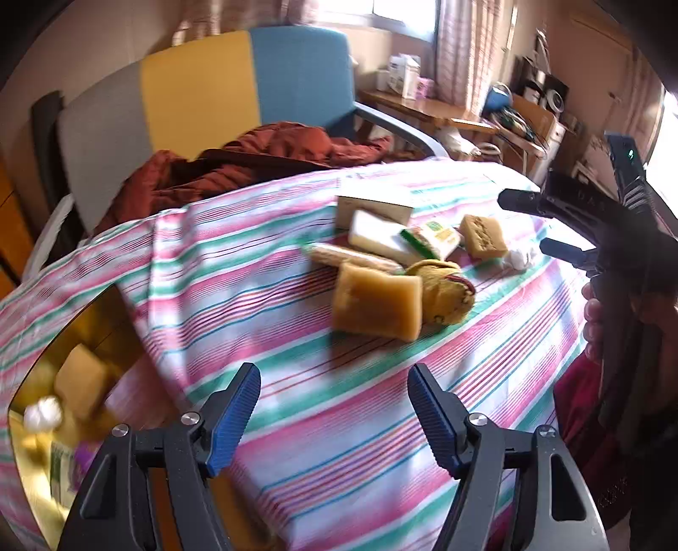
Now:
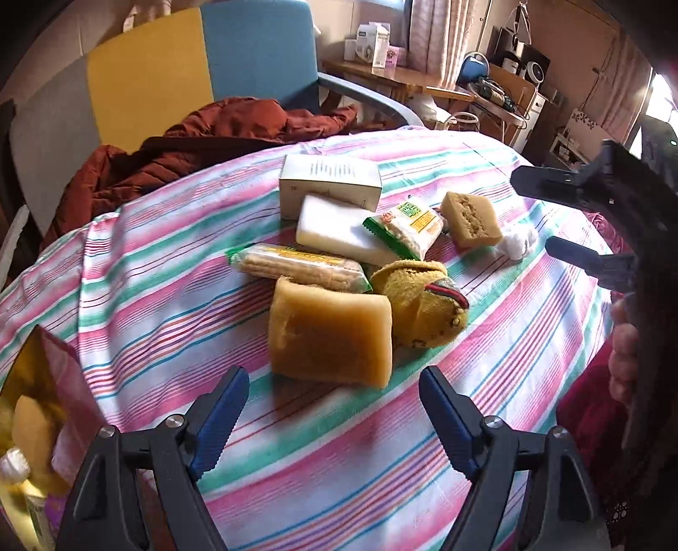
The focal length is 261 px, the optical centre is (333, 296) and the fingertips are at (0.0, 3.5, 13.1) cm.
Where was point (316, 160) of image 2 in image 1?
[363, 183]
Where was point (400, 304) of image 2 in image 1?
[426, 288]
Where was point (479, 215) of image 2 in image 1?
[489, 233]
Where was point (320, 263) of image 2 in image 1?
[370, 257]
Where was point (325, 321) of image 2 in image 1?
[376, 291]
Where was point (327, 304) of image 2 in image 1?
[378, 279]
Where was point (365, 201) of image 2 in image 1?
[400, 217]
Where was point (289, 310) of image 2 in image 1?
[351, 281]
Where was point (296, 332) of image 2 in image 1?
[356, 297]
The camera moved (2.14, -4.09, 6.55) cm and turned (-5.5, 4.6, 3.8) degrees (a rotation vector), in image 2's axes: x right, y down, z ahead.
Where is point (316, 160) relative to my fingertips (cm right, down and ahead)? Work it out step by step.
Same point in image 1: (363, 183)
Lens distortion: too large to triangulate
Depth by eye ≈ 23.5 cm
Right of the camera ≈ -1.7 cm
Down from the camera ≈ -13.6 cm
From the fingertips = (right, down, depth) - fingertips = (-1.7, -13.6, 23.5) - (0.0, 3.5, 13.1) = (-1.7, -17.1, 10.4) cm
Would closing now pinch that exact spot? no
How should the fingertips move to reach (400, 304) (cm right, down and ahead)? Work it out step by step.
Same point in image 1: (426, 288)
Lens distortion: small
With the camera's turn undone = (426, 288) rotated by (5.5, -4.6, -3.8) degrees = (402, 258)
Shift in y = 258 - 304 = -46 px
Pixels from centre = 258 - 296 = -38 px
Depth = (focal length * move down - pixels from centre * move ahead) / shift = (261 * (-4.09) - (-38) * 6.55) / (-46) = (-1067.49 - (-248.9)) / (-46) = -818.59 / (-46) = 17.8 cm
Right of the camera = (x - centre x) * depth / focal length = (400 - 333) * 17.8 / 261 = 4.6 cm
Down from the camera = (y - centre y) * depth / focal length = (304 - 296) * 17.8 / 261 = 0.5 cm
From the fingertips = (right, down, depth) - fingertips = (4.6, 0.5, 17.8) - (0.0, 3.5, 13.1) = (4.6, -3.0, 4.7) cm
Would closing now pinch that exact spot? no
